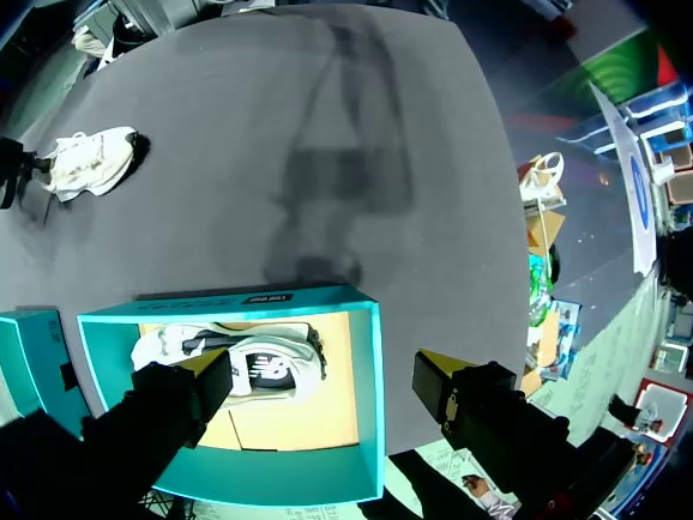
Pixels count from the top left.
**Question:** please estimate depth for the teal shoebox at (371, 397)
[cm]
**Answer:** 25.8cm.

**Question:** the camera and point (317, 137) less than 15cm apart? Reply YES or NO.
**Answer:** NO.

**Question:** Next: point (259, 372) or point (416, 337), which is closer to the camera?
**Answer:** Point (259, 372).

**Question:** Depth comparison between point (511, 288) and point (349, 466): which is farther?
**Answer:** Point (511, 288).

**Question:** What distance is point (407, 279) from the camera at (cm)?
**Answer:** 38.2cm.

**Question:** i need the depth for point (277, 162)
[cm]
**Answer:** 35.0cm.

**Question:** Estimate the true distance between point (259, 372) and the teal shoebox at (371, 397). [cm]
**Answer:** 14.5cm.

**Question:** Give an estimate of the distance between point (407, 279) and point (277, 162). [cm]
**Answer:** 26.5cm.

